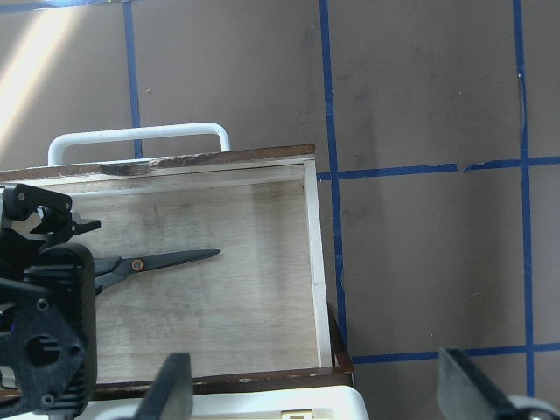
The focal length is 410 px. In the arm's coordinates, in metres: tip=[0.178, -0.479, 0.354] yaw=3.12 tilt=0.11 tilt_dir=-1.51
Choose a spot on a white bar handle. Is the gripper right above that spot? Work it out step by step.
White bar handle: pixel (65, 140)
Going straight down, the gripper lands at: (299, 272)
Error right in the picture: about -0.209 m
Error up in the picture: about 0.127 m
Picture right, in the arm's axes = (cos(yaw), sin(yaw)) = (cos(3.12), sin(3.12)) = (-1.000, 0.022)
Picture up, in the arm's axes = (-sin(yaw), cos(yaw)) = (-0.022, -1.000)
Move = error right * picture right + error up * picture up = -0.209 * (-1.000, 0.022) + 0.127 * (-0.022, -1.000) = (0.206, -0.132) m
Goal = tip + move = (0.178, -0.479) + (0.206, -0.132) = (0.384, -0.611) m
Length of the move = sqrt(0.206^2 + (-0.132)^2) = 0.245 m
Lined up (within 0.02 m)? 0.245 >= 0.02, so no
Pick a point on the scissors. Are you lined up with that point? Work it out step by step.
Scissors: pixel (111, 270)
Going straight down, the gripper lands at: (299, 272)
Error right in the picture: about -0.179 m
Error up in the picture: about 0.005 m
Picture right, in the arm's axes = (cos(yaw), sin(yaw)) = (cos(3.12), sin(3.12)) = (-1.000, 0.022)
Picture up, in the arm's axes = (-sin(yaw), cos(yaw)) = (-0.022, -1.000)
Move = error right * picture right + error up * picture up = -0.179 * (-1.000, 0.022) + 0.005 * (-0.022, -1.000) = (0.179, -0.009) m
Goal = tip + move = (0.178, -0.479) + (0.179, -0.009) = (0.357, -0.488) m
Length of the move = sqrt(0.179^2 + (-0.009)^2) = 0.179 m
Lined up (within 0.02 m)? 0.179 >= 0.02, so no
